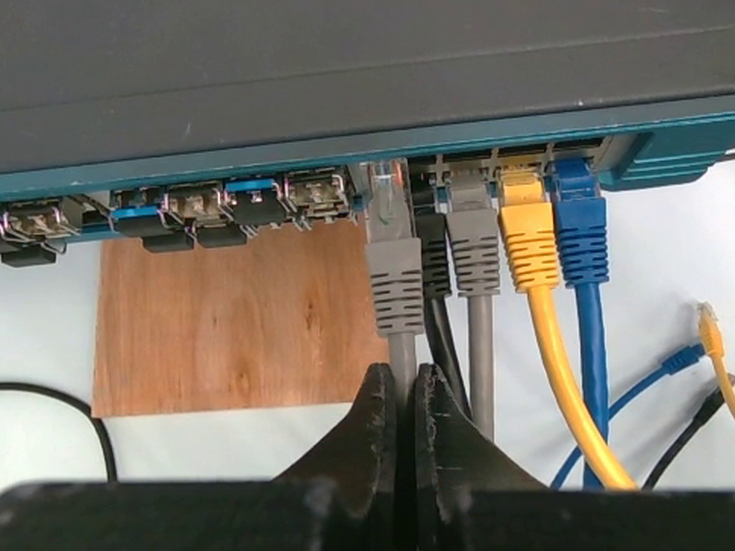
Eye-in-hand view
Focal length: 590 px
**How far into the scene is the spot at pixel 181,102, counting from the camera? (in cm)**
14.4

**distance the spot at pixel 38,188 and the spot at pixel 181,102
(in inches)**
1.5

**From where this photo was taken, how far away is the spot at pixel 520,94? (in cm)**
13.5

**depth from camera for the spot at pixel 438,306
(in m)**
0.153

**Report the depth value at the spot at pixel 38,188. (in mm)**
144

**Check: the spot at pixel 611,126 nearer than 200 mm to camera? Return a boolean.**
true

